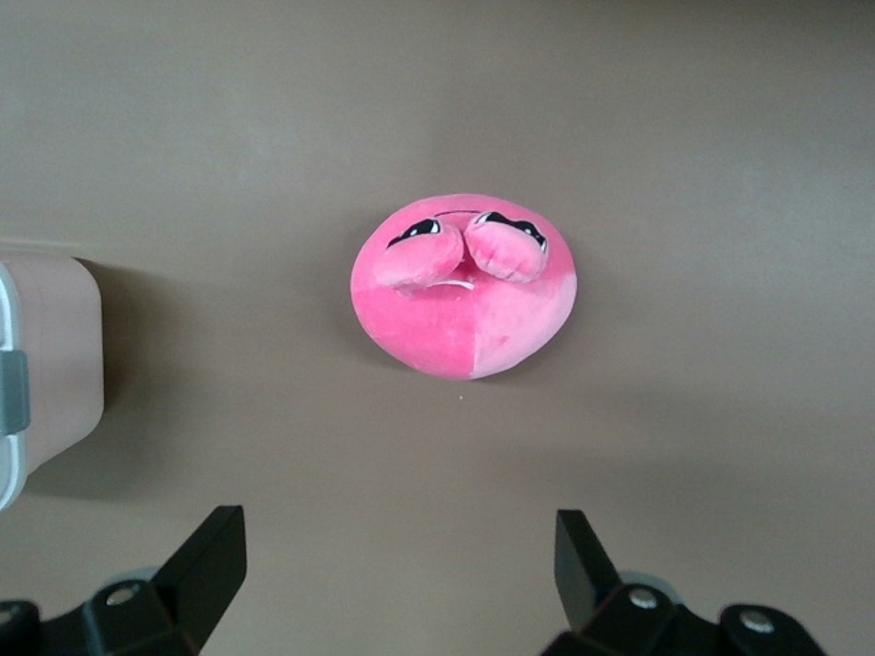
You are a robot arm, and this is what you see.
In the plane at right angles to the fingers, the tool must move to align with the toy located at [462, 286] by 28 mm right and 66 mm up.
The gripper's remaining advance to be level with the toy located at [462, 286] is 219 mm.
